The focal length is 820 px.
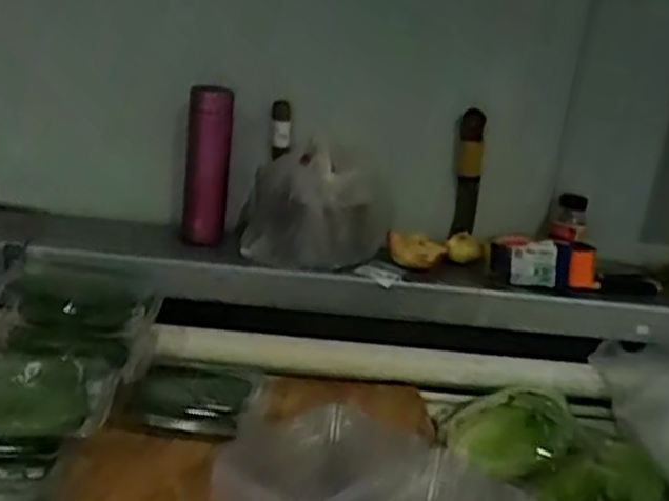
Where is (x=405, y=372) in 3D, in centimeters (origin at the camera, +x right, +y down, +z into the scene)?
(10.6, 18.3, 122.9)

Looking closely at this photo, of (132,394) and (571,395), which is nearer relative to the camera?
(132,394)

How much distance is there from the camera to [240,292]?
1184 mm

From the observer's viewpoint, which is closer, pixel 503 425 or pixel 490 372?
pixel 503 425

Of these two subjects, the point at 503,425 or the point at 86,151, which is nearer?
the point at 503,425

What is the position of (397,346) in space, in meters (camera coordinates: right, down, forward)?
(0.094, 0.144, 1.217)

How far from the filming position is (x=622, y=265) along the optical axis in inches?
53.73

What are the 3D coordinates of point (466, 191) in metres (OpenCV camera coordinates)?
(0.224, -0.101, 1.385)

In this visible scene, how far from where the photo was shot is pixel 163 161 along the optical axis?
123.5cm

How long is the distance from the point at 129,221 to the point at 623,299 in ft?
2.592

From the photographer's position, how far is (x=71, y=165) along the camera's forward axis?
4.146ft

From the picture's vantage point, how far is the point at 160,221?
4.204 ft

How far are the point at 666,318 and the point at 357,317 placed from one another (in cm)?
48.9

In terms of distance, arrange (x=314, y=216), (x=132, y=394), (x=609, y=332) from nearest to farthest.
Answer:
(x=132, y=394), (x=314, y=216), (x=609, y=332)

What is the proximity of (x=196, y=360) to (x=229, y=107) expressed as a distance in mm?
359

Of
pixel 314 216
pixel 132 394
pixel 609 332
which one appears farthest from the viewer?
pixel 609 332

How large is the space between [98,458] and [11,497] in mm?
158

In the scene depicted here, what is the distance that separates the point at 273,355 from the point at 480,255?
0.377 metres

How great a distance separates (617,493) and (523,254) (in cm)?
39.6

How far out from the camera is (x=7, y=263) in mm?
1131

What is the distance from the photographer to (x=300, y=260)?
1.210m

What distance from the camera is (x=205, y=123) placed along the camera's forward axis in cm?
115.7

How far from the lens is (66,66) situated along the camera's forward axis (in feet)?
3.926
